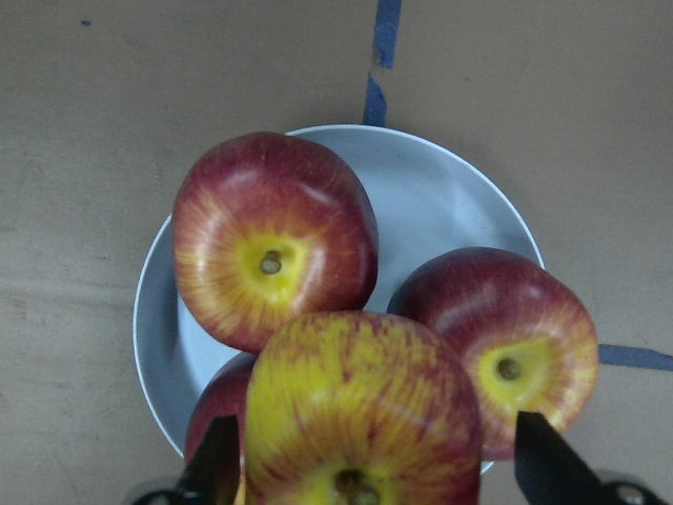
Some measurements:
Query: how much deeper in the frame is point <462, 138> than point <317, 370>
In centimetres, please. Number only.
Result: 10.6
Query: I'd like to know which is nearer the camera: point <419, 394> or point <184, 106>.
Result: point <419, 394>
Query: At what distance from the camera does point <319, 256> appear? In centimetres, please. Number only.
Result: 15.6
Query: Estimate the camera's range to point <110, 464>. In centimetres, please. Number only.
Result: 23.9
Query: Could you estimate how far point <454, 460> is from the camera? In centimetres, please. Number only.
Result: 10.8
